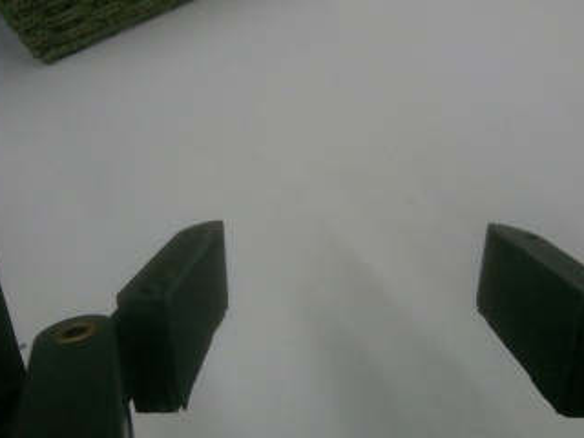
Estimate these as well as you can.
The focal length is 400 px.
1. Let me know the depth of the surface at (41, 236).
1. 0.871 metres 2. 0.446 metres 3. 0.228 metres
3
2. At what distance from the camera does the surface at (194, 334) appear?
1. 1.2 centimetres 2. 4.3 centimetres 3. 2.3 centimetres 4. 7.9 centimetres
4
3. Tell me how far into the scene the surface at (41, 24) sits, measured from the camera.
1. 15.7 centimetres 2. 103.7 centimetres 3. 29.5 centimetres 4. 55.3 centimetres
3
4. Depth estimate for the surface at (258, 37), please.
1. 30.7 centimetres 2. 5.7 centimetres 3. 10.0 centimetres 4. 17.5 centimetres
1
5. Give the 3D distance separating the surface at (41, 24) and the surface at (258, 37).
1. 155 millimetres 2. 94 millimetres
1
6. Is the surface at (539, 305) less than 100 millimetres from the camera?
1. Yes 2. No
1
